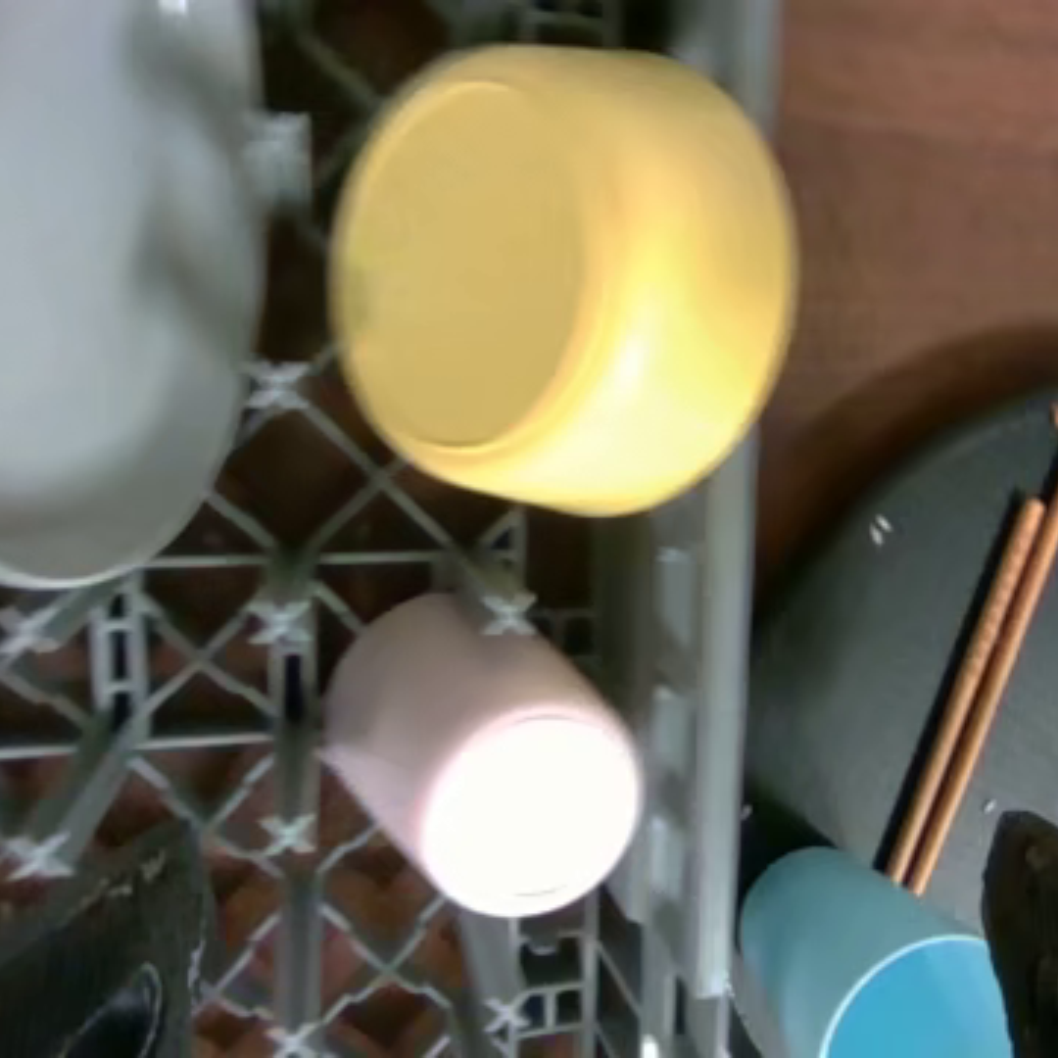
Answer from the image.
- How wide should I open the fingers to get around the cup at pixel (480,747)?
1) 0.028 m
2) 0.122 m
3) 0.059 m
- 3)
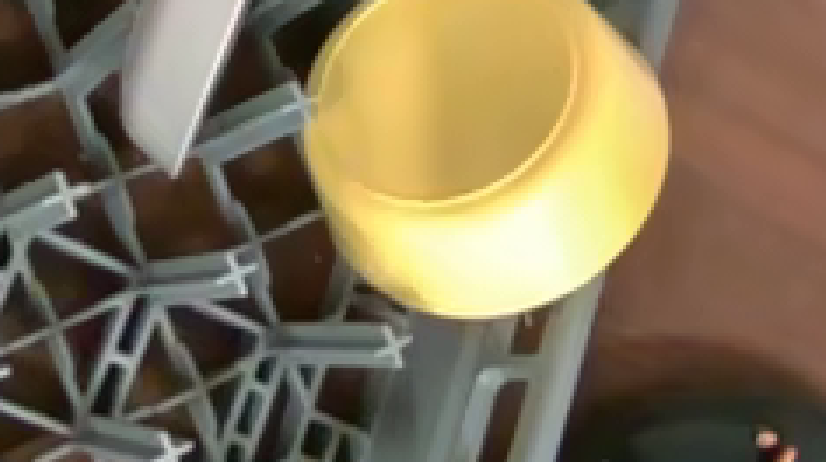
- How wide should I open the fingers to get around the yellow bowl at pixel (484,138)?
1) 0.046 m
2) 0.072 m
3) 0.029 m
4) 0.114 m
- 4)
